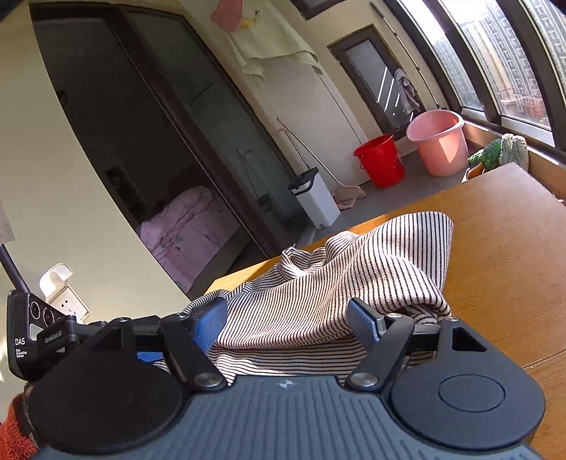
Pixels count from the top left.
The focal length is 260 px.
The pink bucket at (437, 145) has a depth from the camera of 1.346 meters.
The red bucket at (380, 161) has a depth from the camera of 1.738 meters.
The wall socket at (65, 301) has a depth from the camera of 0.539 meters.
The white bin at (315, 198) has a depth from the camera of 1.804 meters.
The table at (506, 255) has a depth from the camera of 0.150 meters.
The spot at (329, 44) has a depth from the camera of 1.685 meters.
